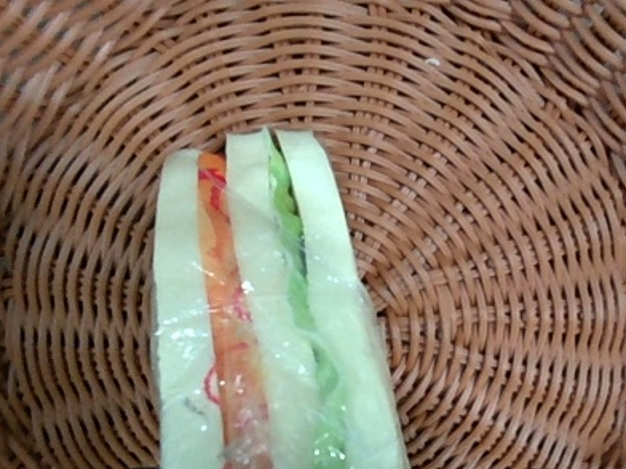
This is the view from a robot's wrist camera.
> The surface at (337, 362) and the basket near (598, 212): which is further from the camera? If it isn't there, say 'can't see it'.
the basket near (598, 212)
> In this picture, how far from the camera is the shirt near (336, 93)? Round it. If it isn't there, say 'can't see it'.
can't see it
> From this vantage point, how far off is the sandwich near (280, 420)? Round it. If it isn't there, say 'can't see it'.
13 cm
